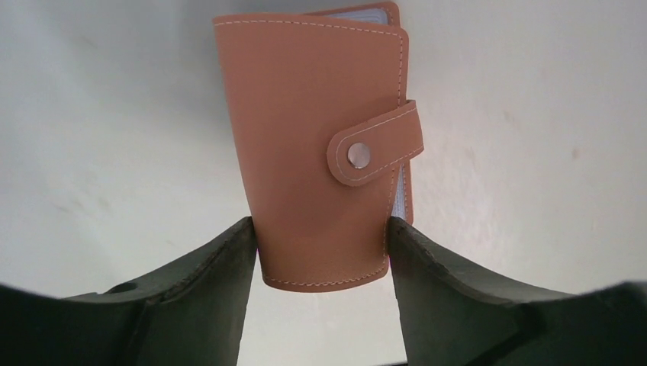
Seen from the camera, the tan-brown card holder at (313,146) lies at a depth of 11.7 centimeters.
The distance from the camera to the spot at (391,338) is 31.5 centimeters.
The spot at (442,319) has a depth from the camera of 8.0 centimeters.
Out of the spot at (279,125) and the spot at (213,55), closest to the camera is the spot at (279,125).
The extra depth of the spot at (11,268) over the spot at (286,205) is 7.7 centimeters.
